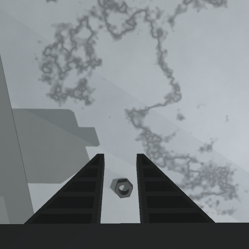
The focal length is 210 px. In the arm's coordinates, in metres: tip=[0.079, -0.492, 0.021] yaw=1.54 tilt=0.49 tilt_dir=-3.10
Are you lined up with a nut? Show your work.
Nut: pixel (125, 193)
Where the gripper would land: (123, 131)
Offset right in the image: about 0.002 m
Offset up in the image: about -0.075 m
Image right, in the arm's axes = (cos(yaw), sin(yaw)) = (cos(1.54), sin(1.54)) = (0.031, 1.000)
Image up, in the arm's axes = (-sin(yaw), cos(yaw)) = (-1.000, 0.031)
Move = offset right * image right + offset up * image up = 0.002 * (0.031, 1.000) + (-0.075) * (-1.000, 0.031) = (0.075, 0.000) m
New position = tip + move = (0.079, -0.492) + (0.075, 0.000) = (0.154, -0.492) m
Length of the move = sqrt(0.075^2 + 0.000^2) = 0.075 m
Lined up (within 0.02 m)? 0.075 >= 0.02, so no
